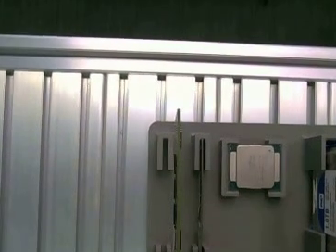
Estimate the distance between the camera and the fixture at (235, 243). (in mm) 360 millimetres
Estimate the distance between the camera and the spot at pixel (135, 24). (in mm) 1298 millimetres
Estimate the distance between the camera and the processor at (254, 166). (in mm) 359 millimetres
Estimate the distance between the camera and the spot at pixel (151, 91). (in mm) 389 millimetres
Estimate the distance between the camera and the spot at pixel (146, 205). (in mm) 366 millimetres
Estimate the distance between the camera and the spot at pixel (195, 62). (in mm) 399 millimetres
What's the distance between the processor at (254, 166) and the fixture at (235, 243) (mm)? 80 millimetres
